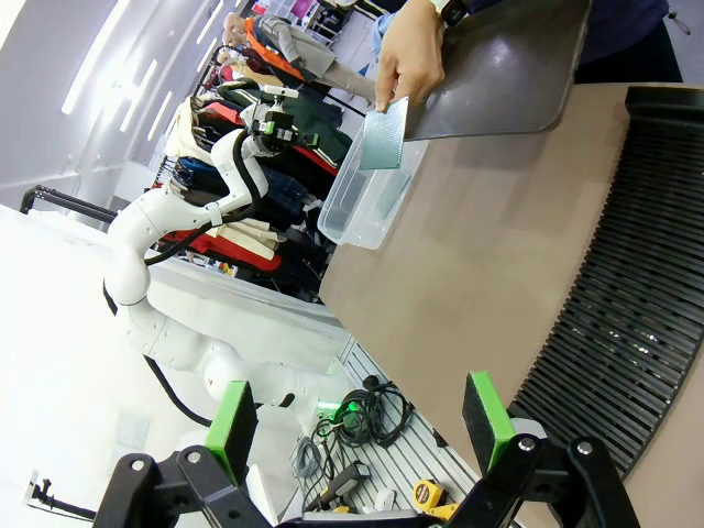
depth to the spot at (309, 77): 305.3 cm
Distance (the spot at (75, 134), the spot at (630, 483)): 410.1 cm
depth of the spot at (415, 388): 64.3 cm
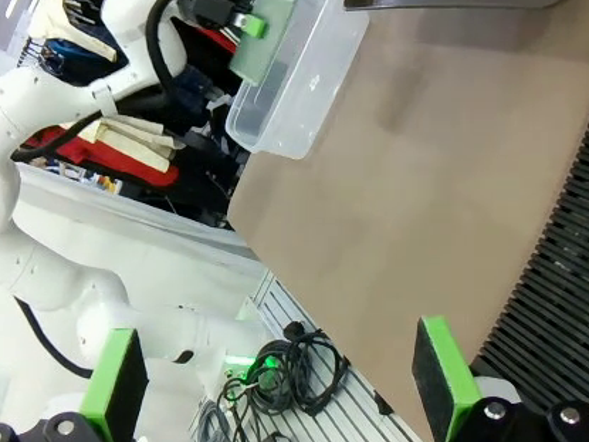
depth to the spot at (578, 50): 47.0 cm
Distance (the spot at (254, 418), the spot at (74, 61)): 154.0 cm
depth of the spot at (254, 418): 97.0 cm
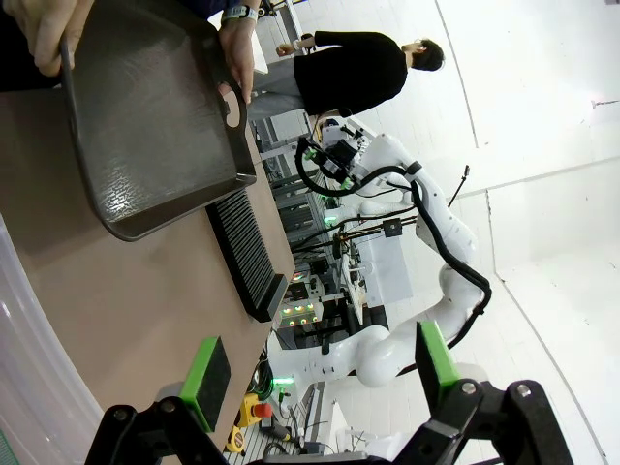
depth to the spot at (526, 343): 296.5 cm
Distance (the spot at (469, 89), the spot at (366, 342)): 364.2 cm
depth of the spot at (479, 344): 321.8 cm
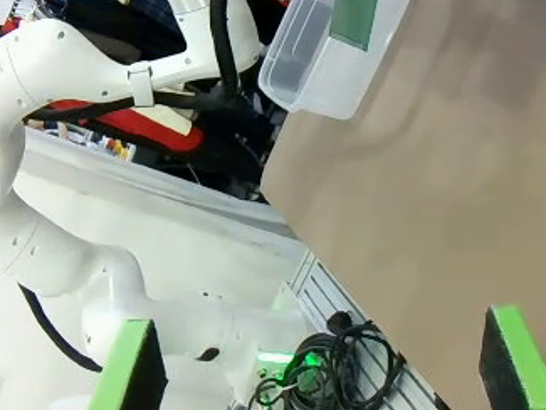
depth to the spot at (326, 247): 85.7 cm
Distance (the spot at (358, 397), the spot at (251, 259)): 133.0 cm
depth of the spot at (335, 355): 95.6 cm
